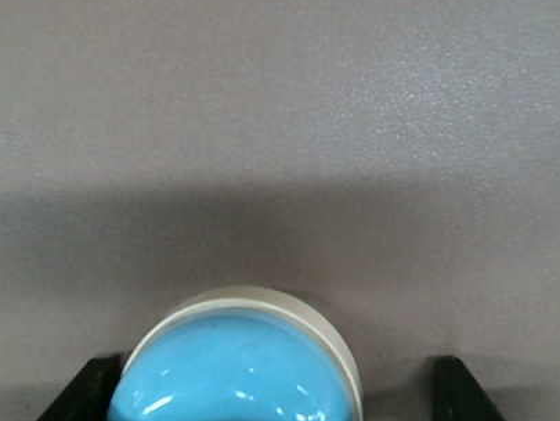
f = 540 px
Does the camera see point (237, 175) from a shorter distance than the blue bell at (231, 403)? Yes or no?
No.
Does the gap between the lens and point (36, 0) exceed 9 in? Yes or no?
No.
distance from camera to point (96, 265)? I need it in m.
0.150 m.
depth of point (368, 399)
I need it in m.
0.146 m.
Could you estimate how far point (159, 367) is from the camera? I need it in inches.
5.0 in.
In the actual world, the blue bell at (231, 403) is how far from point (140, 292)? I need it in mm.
45 mm.
